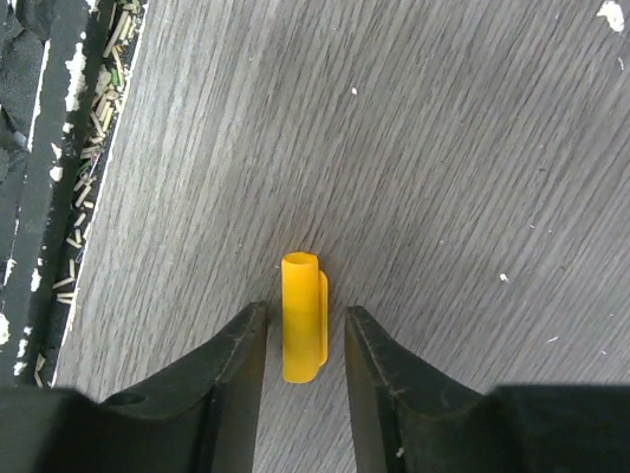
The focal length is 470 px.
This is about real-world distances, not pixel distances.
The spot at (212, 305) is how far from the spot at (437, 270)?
0.07 m.

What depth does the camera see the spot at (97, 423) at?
0.04 m.

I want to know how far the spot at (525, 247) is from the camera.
0.15 m.

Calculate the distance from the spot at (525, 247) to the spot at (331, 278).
0.06 m.

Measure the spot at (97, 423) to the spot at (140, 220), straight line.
0.11 m.

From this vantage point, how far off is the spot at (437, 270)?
0.15 m.

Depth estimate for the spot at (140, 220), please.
0.14 m.

